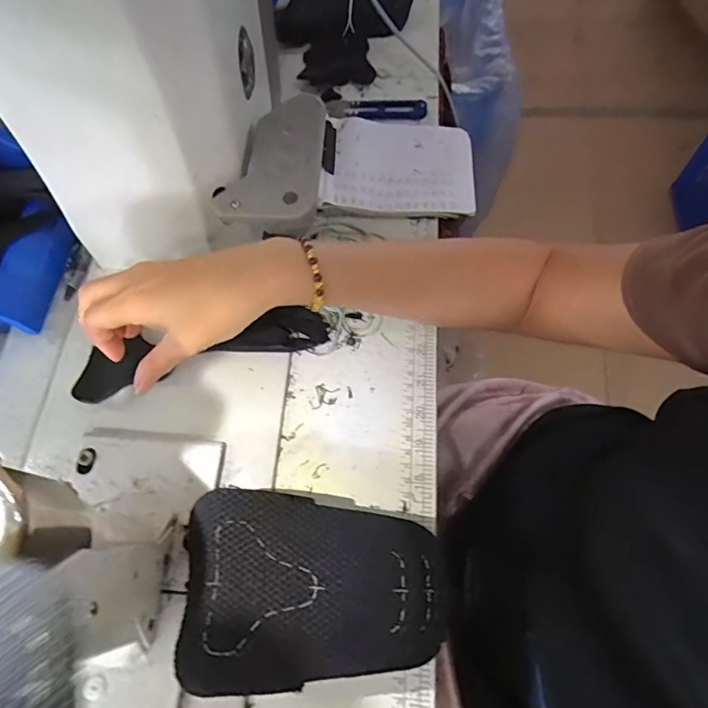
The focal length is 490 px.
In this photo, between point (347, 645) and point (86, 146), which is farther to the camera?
point (86, 146)

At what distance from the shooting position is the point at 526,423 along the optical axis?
528 millimetres

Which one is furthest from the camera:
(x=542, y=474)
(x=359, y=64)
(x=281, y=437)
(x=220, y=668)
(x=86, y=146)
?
(x=359, y=64)

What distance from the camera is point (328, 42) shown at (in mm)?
542

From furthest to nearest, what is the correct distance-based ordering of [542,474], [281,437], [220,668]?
[542,474] → [281,437] → [220,668]

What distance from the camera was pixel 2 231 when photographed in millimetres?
391

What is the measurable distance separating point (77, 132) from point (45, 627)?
27.4 centimetres

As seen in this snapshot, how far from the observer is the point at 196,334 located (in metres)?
0.311

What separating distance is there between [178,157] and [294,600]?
0.911ft

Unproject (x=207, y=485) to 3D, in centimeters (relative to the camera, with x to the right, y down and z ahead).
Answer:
(-10.2, 9.2, 34.4)

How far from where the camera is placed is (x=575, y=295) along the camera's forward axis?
0.330 m

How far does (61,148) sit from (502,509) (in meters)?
0.459

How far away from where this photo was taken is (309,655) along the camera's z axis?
0.884ft

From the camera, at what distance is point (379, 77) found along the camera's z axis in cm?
52.0

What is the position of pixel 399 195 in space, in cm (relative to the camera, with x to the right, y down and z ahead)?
(4.2, -14.4, 44.6)

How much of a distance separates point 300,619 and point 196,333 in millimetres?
180

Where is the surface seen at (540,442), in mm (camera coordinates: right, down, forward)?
(185, 88, 486)

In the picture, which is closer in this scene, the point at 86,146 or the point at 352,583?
the point at 352,583

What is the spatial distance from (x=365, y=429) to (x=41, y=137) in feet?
0.944

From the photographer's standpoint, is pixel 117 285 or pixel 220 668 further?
pixel 117 285

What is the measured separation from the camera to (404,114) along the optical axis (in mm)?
491

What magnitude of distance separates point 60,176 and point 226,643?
0.316 meters

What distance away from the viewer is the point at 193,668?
26.6 cm
